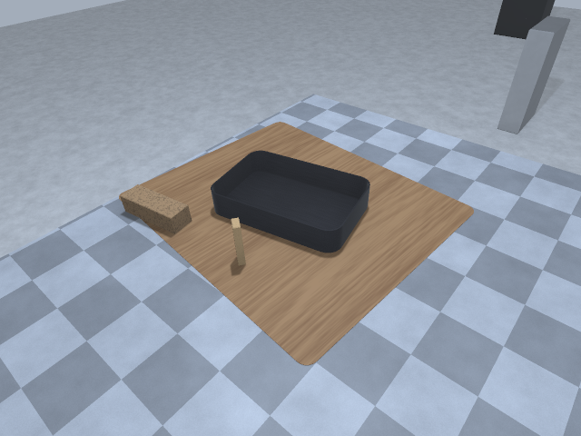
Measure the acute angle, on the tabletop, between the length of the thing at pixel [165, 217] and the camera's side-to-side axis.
32°

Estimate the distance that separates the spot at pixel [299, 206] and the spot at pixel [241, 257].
0.114 m

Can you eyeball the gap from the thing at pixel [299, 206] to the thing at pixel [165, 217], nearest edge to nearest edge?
0.031 m

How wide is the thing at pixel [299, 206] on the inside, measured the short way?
0.107 m

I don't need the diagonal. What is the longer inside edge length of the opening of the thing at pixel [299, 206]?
0.167 m

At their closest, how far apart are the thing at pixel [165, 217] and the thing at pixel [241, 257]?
0.083 m

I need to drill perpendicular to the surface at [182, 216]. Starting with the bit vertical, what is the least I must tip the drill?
89°

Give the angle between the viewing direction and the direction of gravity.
50°

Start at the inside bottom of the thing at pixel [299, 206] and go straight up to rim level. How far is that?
0.030 m

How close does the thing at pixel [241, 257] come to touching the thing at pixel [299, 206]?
0.043 m

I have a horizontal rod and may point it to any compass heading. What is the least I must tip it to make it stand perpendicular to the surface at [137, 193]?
90°

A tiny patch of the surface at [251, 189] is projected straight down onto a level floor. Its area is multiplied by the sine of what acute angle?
90°

